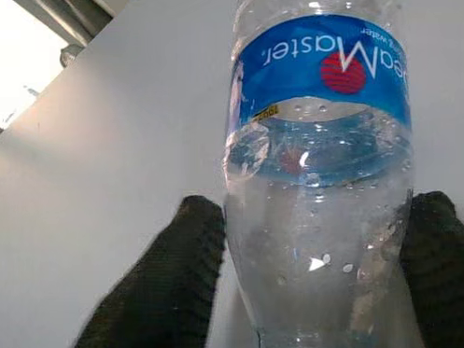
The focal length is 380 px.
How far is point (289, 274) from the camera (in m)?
0.087
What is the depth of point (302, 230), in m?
0.087
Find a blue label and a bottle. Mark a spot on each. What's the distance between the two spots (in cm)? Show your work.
Blue label: at (331, 57), depth ≈ 10.0 cm
Bottle: at (336, 25), depth ≈ 10.3 cm
Offset in the image plane ≈ 1.0 cm
Depth offset = 10.3 - 10.0 = 0.3 cm
Straight-line distance = √(offset in the image plane² + depth offset²) = √(1.0² + 0.3²) = 1.0 cm
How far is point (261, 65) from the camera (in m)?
0.105
